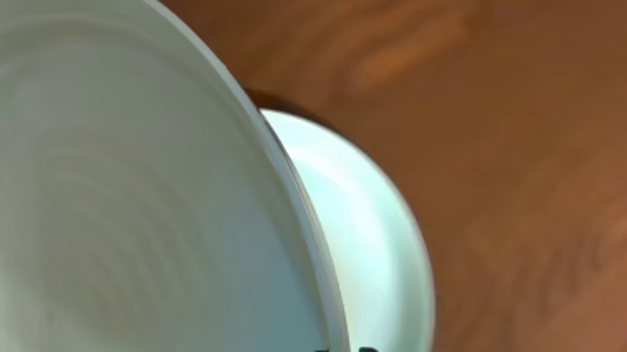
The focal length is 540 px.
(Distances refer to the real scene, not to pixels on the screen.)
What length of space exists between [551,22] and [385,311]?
242 millimetres

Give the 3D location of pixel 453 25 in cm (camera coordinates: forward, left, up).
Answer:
(35.1, -9.1, 9.7)

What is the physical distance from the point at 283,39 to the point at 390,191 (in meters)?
0.106

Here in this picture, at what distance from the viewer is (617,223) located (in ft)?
1.163

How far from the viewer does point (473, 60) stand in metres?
0.349

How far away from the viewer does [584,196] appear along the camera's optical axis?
35.1 centimetres

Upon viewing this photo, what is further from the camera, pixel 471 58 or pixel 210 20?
pixel 471 58

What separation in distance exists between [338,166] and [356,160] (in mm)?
11

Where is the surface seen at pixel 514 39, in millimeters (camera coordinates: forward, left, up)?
(364, -137, 93)

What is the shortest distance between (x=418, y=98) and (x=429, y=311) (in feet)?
0.417

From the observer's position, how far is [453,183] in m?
0.322

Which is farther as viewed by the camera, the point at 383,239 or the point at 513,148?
the point at 513,148

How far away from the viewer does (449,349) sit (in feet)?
0.973

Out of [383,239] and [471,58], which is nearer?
[383,239]

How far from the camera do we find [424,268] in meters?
0.297

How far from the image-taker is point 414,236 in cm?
29.5

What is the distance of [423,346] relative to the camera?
28.7 cm

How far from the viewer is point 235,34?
0.992 ft

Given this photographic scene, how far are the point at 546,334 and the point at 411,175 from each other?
128 millimetres

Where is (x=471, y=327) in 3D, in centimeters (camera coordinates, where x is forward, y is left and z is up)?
(30.4, -9.1, -8.8)
